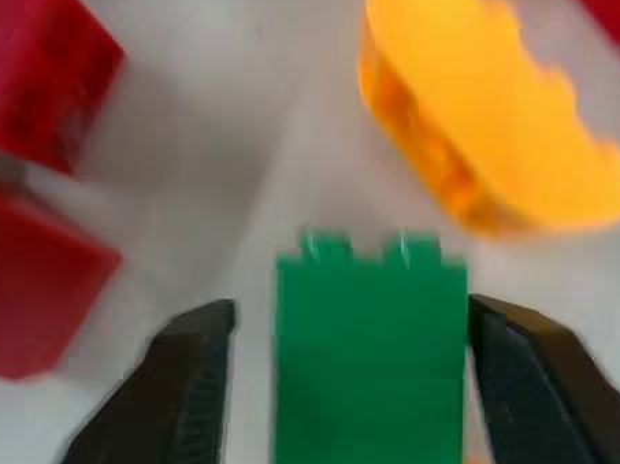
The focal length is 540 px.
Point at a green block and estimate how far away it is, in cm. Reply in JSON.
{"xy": [367, 359], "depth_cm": 9.2}
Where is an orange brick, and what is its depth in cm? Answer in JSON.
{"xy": [489, 126], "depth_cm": 8.7}
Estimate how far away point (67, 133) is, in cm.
10.6
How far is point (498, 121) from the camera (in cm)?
8.7
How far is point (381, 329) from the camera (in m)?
0.09
